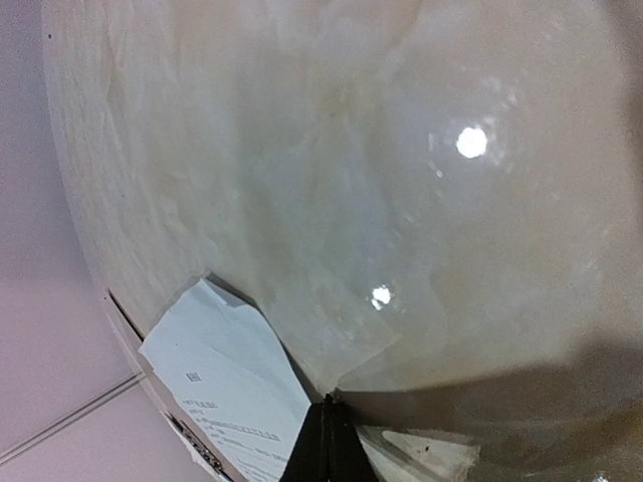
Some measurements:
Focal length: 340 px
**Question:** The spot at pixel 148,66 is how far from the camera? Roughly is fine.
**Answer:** 9 cm

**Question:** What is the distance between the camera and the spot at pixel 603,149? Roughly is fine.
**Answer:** 3 cm

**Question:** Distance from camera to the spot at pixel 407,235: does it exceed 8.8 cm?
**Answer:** no

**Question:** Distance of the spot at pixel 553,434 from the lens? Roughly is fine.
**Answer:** 5 cm

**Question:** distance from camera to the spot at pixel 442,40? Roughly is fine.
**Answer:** 4 cm

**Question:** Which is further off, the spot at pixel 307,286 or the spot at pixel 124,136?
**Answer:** the spot at pixel 124,136

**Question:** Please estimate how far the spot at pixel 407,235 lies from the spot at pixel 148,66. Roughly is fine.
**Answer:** 10 cm

